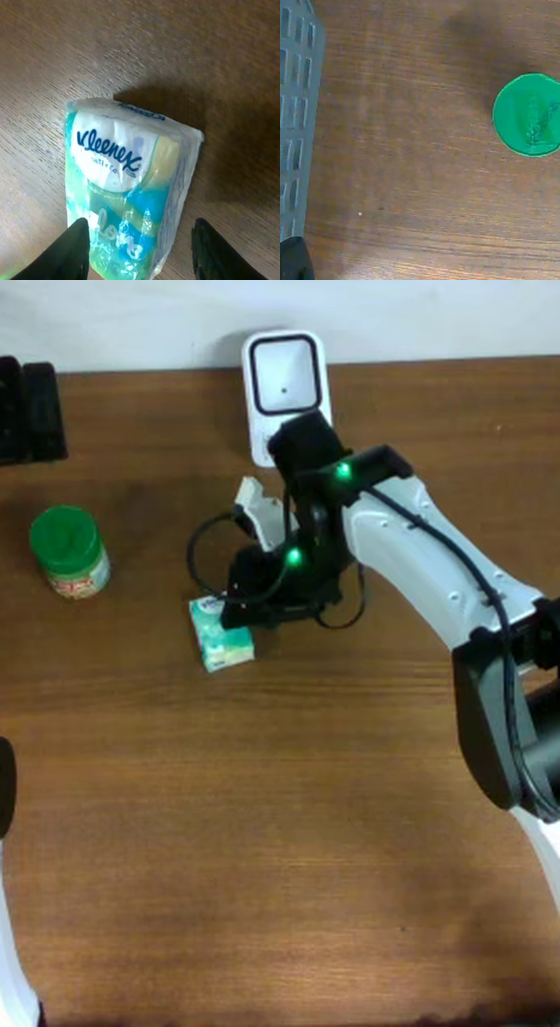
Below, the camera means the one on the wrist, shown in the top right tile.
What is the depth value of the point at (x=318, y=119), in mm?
Approximately 434 millimetres.
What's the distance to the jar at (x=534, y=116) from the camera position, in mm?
298 millimetres.
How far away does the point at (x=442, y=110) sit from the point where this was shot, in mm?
Roughly 401 millimetres.
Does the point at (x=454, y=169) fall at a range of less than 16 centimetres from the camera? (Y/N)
N
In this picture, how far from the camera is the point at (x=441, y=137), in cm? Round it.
40 centimetres.
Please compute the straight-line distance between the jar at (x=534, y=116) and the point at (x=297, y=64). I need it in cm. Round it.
Approximately 22 centimetres.
